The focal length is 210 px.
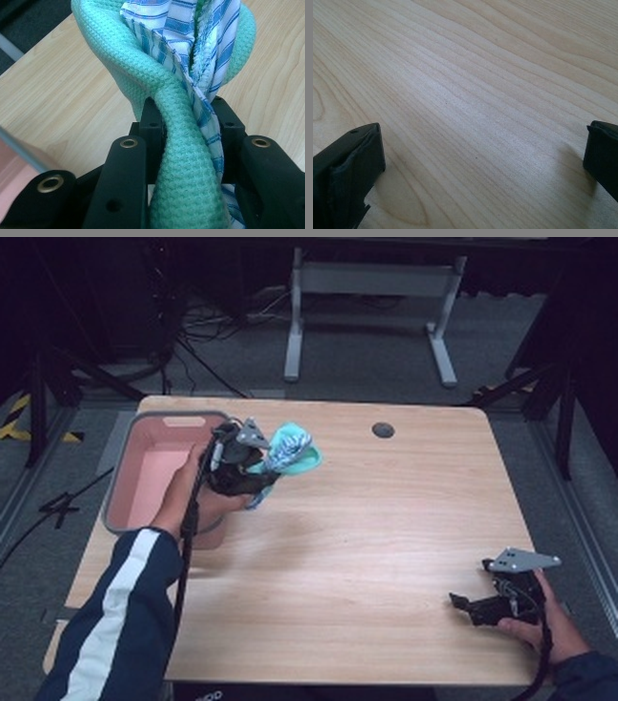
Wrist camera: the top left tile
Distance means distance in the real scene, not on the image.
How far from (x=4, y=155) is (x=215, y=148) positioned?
0.289 meters

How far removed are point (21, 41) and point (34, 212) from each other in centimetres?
162.8

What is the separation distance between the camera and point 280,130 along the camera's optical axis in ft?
0.775

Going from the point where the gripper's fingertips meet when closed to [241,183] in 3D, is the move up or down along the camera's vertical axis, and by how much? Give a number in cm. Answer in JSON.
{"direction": "down", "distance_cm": 2.4}

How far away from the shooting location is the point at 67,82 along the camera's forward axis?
325mm

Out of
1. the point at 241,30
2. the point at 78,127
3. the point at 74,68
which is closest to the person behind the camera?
the point at 241,30

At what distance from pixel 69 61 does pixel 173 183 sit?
321 mm

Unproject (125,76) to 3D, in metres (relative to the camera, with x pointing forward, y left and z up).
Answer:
(0.107, 0.014, 0.019)

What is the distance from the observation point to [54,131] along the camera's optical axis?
29.6cm

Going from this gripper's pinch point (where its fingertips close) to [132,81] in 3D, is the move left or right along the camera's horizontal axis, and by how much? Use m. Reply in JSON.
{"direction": "left", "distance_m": 0.028}

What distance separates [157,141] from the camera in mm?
83

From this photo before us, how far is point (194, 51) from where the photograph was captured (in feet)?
0.321

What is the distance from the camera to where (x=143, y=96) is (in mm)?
109

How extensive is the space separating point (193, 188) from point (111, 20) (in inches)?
3.45

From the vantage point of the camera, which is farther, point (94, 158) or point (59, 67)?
point (59, 67)

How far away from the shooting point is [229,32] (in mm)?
89

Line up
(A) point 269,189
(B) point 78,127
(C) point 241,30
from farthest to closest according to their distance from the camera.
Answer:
(B) point 78,127
(C) point 241,30
(A) point 269,189

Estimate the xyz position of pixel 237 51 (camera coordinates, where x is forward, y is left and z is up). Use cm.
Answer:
(10.0, -4.3, 3.1)

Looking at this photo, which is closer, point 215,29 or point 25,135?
point 215,29

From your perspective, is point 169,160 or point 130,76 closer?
point 169,160

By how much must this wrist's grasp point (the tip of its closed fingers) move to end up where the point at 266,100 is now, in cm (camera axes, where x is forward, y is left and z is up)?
(14.4, -12.7, 2.0)

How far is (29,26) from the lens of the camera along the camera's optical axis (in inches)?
56.13

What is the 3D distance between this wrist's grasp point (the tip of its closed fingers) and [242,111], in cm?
17.3

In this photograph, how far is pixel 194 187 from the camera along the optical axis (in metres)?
0.072

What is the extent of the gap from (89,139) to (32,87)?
5.45 inches

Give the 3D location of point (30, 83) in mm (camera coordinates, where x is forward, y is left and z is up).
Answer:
(338, 189, 48)

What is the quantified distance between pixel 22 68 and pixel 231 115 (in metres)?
0.371
